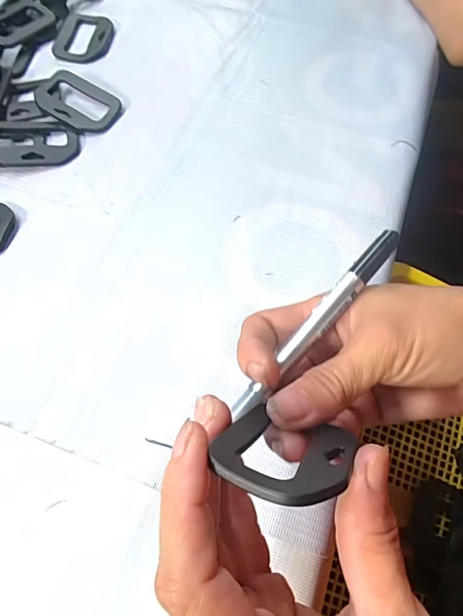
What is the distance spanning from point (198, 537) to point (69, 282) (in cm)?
20.3

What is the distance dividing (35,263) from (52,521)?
0.155 metres

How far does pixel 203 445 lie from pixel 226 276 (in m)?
0.166

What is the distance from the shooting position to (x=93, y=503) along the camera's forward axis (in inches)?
8.52

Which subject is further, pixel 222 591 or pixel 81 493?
pixel 81 493

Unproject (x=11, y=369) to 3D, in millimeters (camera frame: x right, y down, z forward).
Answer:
(-124, 35, 251)

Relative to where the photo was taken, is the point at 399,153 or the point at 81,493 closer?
the point at 81,493

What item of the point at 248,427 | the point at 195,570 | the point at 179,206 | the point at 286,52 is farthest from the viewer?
the point at 286,52

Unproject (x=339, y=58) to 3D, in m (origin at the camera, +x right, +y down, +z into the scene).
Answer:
(0.091, -0.208, 0.376)

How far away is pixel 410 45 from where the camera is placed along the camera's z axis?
1.263 feet

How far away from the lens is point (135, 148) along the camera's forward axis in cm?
33.3

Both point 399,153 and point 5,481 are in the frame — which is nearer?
point 5,481

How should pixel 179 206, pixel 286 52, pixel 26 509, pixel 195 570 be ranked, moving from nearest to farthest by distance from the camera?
1. pixel 195 570
2. pixel 26 509
3. pixel 179 206
4. pixel 286 52

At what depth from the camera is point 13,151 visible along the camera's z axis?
317mm

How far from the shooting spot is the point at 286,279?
0.904ft

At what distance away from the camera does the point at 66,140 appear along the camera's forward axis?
330 mm

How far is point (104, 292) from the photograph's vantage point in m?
0.272

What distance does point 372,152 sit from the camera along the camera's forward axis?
0.326 metres

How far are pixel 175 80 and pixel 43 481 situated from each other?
0.314 metres

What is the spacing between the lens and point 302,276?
0.906ft

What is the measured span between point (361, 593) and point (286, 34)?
16.52 inches

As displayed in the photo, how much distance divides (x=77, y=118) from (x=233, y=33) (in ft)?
0.525

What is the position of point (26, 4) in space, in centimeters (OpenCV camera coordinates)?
(-17.4, -25.7, 39.5)
